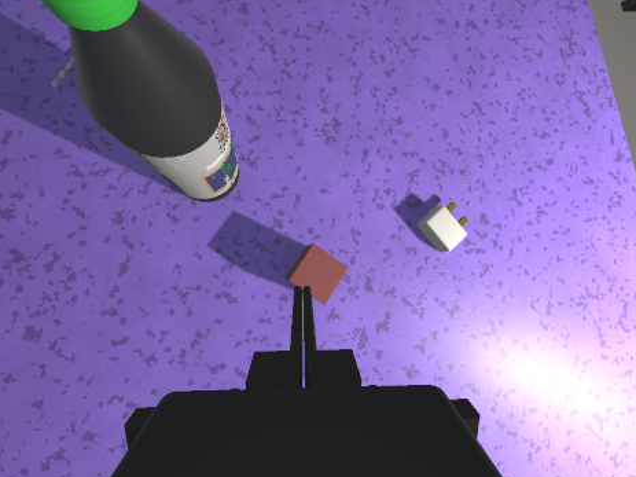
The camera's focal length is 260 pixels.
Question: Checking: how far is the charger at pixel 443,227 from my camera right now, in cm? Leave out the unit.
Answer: 29.1

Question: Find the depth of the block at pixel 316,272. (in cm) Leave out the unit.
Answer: 23.7

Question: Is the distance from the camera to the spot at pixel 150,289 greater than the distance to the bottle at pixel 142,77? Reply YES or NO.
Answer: YES.

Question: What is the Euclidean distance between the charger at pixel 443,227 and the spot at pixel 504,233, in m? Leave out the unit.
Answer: 0.102

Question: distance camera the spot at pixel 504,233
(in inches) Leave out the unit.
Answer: 13.0

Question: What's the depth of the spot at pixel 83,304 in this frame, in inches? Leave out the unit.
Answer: 9.0

